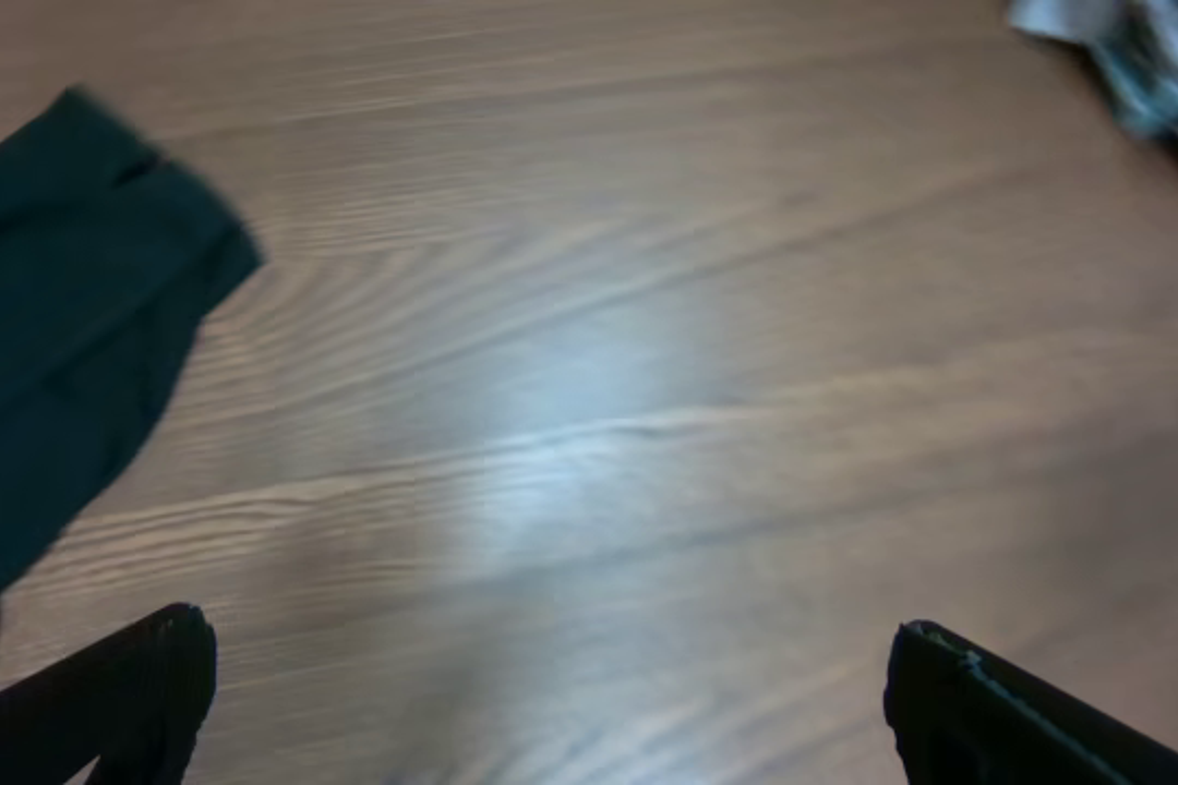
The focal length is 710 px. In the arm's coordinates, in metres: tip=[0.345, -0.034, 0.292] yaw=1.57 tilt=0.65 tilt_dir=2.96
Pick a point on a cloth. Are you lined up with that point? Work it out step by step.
Cloth: at (46, 273)
Where the gripper would land if lowered vertically: (480, 551)
Error right in the picture ~ -0.231 m
Error up in the picture ~ 0.141 m
Picture right, in the arm's axes = (cos(yaw), sin(yaw)) = (cos(1.57), sin(1.57)) = (0.001, 1.000)
Picture up, in the arm's axes = (-sin(yaw), cos(yaw)) = (-1.000, 0.001)
Move = error right * picture right + error up * picture up = -0.231 * (0.001, 1.000) + 0.141 * (-1.000, 0.001) = (-0.141, -0.231) m
Target = tip + move = (0.345, -0.034) + (-0.141, -0.231) = (0.204, -0.265) m
Distance to move = sqrt((-0.141)**2 + (-0.231)**2) = 0.271 m
Lined up (within 0.02 m)? 0.271 >= 0.02, so no
